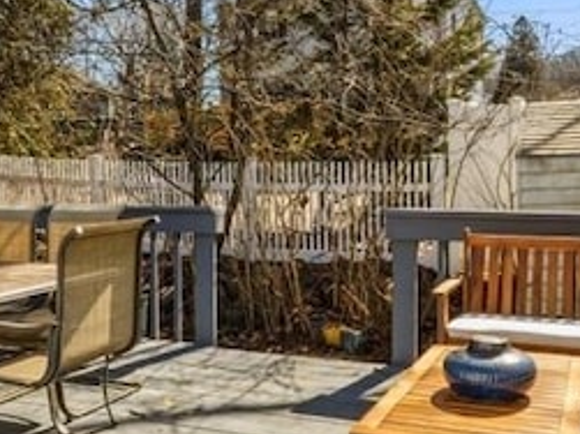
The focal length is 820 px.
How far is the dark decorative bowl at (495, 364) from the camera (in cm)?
237.7
